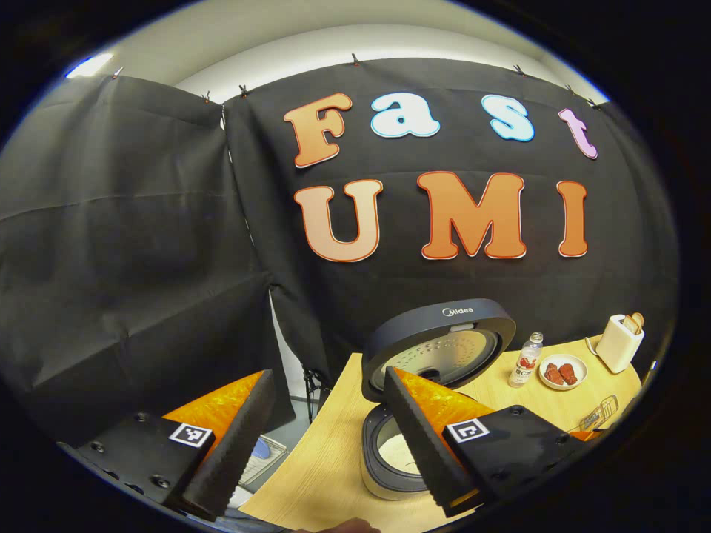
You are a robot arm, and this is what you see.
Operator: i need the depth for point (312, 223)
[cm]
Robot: Point (312, 223) sits about 84.8 centimetres away.
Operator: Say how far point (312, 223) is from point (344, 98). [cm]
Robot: 57.8 centimetres
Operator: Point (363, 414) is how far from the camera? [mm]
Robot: That's 481 millimetres.
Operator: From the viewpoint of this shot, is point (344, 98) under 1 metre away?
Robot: yes
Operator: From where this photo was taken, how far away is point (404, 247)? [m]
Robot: Approximately 0.762 metres.
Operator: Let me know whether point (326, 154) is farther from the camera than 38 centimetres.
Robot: yes
